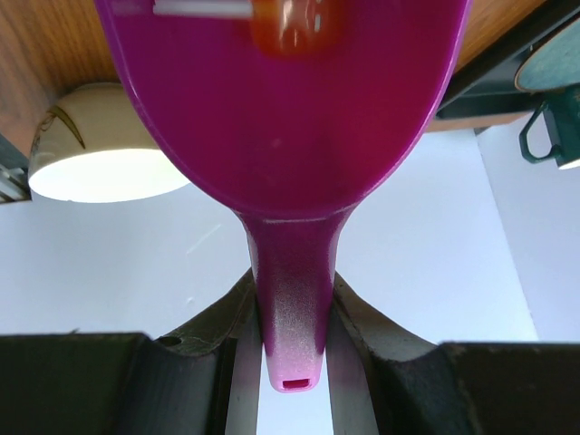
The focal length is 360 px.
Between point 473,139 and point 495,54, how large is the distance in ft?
1.302

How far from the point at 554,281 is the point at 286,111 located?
2.238 ft

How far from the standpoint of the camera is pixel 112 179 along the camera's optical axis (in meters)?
0.270

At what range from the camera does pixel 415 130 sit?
73 millimetres

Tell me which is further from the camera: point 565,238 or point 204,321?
point 565,238

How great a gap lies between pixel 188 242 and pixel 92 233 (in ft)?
0.381

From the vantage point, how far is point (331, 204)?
77 millimetres

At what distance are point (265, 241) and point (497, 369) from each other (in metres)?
0.060

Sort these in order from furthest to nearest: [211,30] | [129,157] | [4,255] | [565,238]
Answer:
[565,238]
[4,255]
[129,157]
[211,30]

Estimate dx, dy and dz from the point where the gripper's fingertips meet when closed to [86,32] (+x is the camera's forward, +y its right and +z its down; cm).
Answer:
(5.3, -12.0, -12.8)

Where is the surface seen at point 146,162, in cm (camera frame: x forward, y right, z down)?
(25.4, -10.8, -4.3)

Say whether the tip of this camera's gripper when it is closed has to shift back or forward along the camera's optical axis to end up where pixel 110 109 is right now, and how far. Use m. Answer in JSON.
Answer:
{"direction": "forward", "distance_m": 0.081}

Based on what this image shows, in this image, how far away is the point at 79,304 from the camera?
16.61 inches

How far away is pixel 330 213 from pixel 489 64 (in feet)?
1.096

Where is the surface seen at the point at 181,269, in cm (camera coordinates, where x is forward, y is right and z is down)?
(46.6, -15.1, 6.1)

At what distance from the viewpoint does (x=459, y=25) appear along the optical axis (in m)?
0.066

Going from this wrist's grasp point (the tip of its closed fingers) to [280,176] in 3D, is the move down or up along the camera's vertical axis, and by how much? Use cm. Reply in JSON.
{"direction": "up", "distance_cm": 2.8}

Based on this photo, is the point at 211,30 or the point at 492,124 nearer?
the point at 211,30

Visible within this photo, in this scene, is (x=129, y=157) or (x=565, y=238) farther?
(x=565, y=238)

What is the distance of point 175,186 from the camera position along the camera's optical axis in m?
0.315

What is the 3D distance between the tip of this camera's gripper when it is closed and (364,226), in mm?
432

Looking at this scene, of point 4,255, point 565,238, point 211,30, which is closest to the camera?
point 211,30

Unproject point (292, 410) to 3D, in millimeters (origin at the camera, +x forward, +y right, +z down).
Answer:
(475, -7, 250)

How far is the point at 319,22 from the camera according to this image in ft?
0.212

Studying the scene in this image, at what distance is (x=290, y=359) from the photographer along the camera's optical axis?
11.6 centimetres

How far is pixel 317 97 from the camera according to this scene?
71mm
